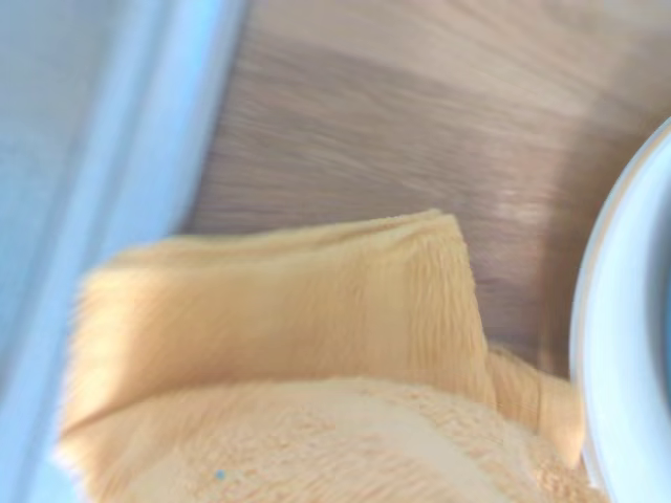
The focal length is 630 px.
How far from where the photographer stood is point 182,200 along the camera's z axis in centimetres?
23.2

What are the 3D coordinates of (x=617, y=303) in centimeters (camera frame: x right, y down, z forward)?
(10.3, 1.8, 23.9)

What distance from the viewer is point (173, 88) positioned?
0.235 metres

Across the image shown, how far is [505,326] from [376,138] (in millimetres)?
91

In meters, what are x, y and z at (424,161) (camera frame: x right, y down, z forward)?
(0.032, -0.038, 0.252)

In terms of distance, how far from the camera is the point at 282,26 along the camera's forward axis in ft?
0.816

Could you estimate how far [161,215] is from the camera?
0.228 m

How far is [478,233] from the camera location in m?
0.253

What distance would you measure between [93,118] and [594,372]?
0.205 metres

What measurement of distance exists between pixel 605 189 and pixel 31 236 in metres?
0.223

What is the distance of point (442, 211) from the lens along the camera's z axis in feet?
0.826

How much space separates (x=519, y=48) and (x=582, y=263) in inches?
3.71

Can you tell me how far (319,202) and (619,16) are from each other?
0.514ft

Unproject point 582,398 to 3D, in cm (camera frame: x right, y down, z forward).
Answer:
(8.6, 5.2, 23.0)

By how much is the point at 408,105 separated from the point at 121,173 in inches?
4.47

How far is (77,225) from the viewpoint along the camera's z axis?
0.731 feet

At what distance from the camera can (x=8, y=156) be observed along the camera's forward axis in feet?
0.729

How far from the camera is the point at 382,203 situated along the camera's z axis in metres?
0.247
